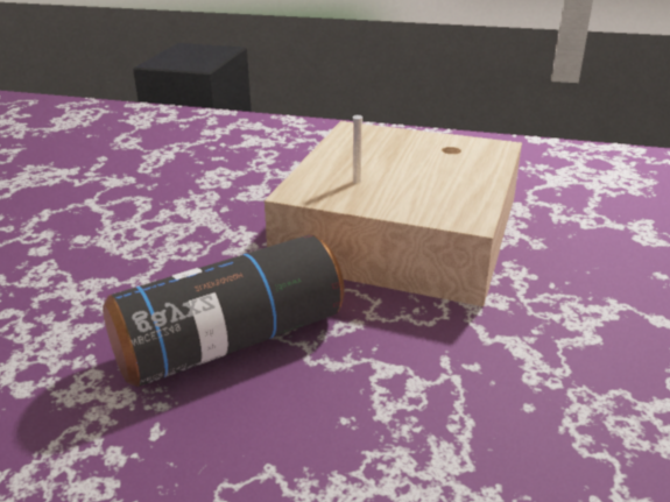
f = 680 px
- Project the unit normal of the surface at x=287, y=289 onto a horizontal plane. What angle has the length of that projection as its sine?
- Approx. 57°.
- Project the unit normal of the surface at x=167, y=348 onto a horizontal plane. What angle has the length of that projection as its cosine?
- Approx. 11°.
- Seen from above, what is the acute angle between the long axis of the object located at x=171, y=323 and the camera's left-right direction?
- Approx. 31°.
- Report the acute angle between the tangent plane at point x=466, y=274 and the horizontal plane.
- Approx. 90°.
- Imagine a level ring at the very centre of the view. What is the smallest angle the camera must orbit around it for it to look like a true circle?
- Approx. 58°.
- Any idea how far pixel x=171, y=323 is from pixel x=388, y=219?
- Approx. 16 cm.
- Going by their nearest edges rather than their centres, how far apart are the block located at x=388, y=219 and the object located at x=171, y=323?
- Approx. 2 cm.
